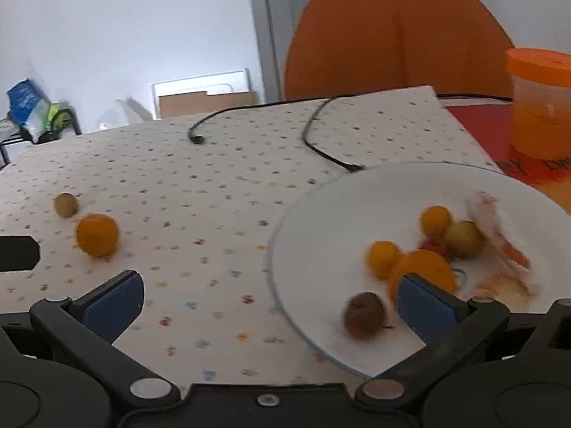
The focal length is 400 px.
The distance of the dark fruit at (364, 308) from the white plate at (310, 254) is about 5.9 cm.
In reality, the dark fruit at (364, 308) is 2.4 cm wide.
The picture puts the white plate at (310, 254) at a depth of 24.6 cm.
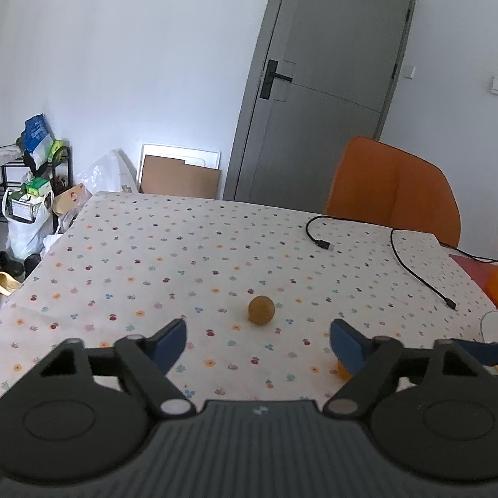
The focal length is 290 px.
The distance of the flowered tablecloth at (185, 268) from the small brownish-yellow round fruit at (261, 310) is about 10.1 cm.
In reality, the small brownish-yellow round fruit at (261, 310) is 2.5 cm wide.
The picture puts the orange chair at (393, 184) at a depth of 71.6 cm.
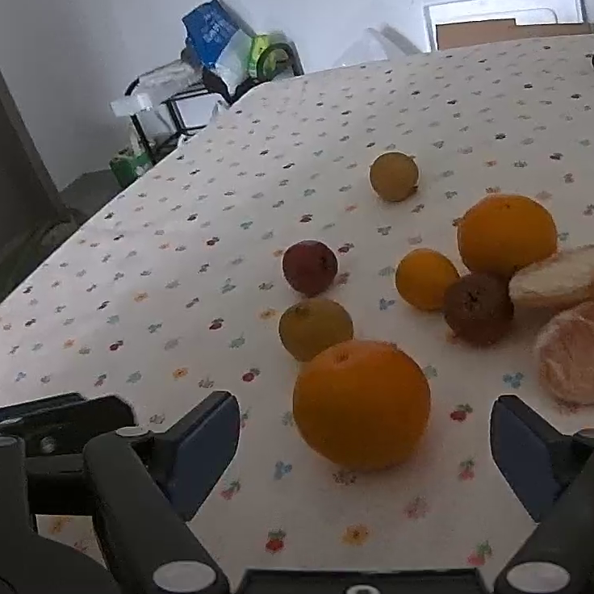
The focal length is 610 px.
The distance of the large orange at (361, 402) from the brown fruit at (477, 308) is about 6.0 cm.
In reality, the brown fruit at (477, 308) is 2.4 cm wide.
The picture puts the dark red fruit at (309, 266) at a depth of 26.1 cm.
